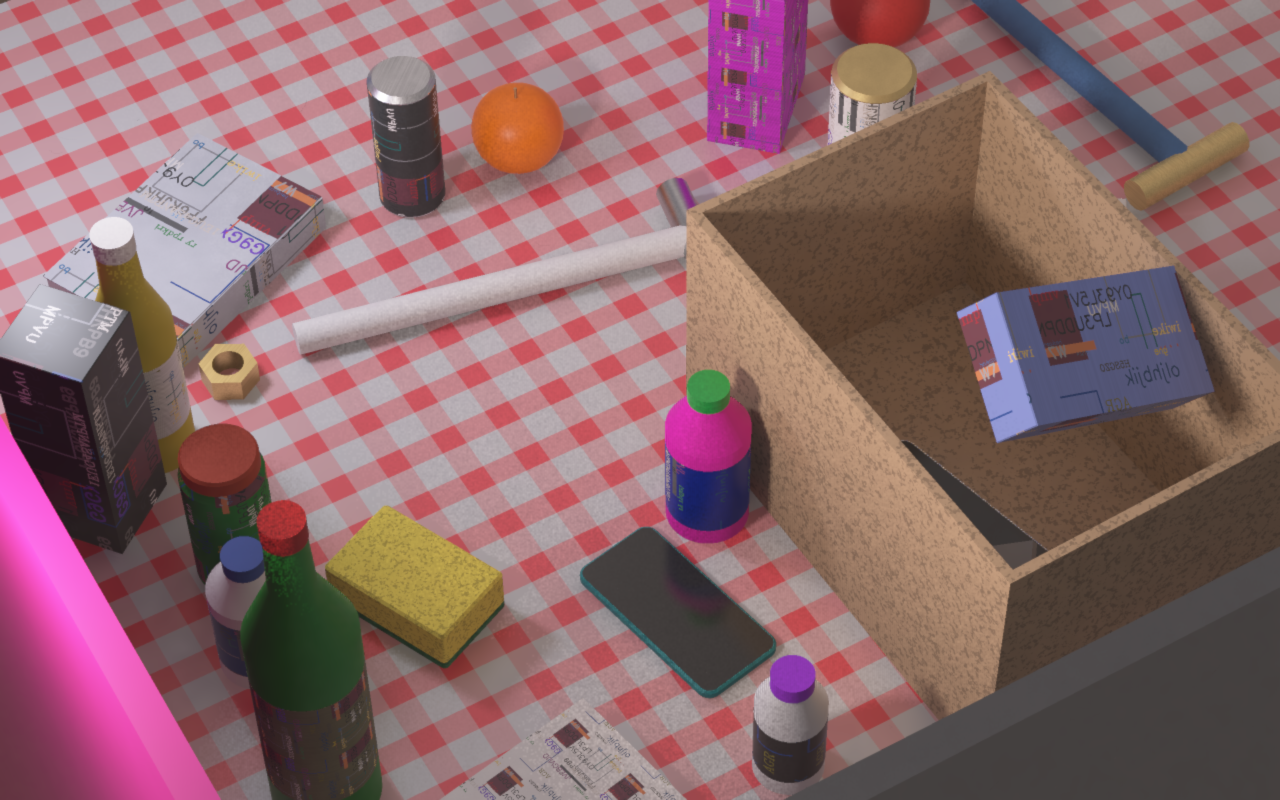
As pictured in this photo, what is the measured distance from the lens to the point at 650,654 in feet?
6.914

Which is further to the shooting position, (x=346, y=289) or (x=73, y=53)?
(x=73, y=53)

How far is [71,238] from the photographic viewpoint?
7.773 feet

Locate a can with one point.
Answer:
(406, 136)

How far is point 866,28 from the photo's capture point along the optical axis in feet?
8.044

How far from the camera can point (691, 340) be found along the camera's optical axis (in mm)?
2177

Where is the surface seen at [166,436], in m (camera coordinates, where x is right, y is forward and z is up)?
(-0.347, 2.187, -0.027)

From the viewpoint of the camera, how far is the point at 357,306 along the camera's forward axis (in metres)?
2.320

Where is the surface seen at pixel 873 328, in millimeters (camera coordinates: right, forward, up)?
(179, 2296, 55)

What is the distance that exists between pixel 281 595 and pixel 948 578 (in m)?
0.437

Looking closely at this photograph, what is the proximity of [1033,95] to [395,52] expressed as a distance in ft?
1.745

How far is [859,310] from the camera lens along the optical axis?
2271 millimetres

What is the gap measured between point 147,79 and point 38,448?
0.485 m

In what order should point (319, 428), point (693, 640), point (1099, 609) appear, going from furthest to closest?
point (319, 428)
point (693, 640)
point (1099, 609)

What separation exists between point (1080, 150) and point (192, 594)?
808 millimetres

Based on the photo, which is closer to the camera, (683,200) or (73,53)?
(683,200)

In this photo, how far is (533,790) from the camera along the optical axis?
1997mm

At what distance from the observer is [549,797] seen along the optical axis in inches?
78.47

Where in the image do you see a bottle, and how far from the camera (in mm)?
(307, 672), 1871 mm
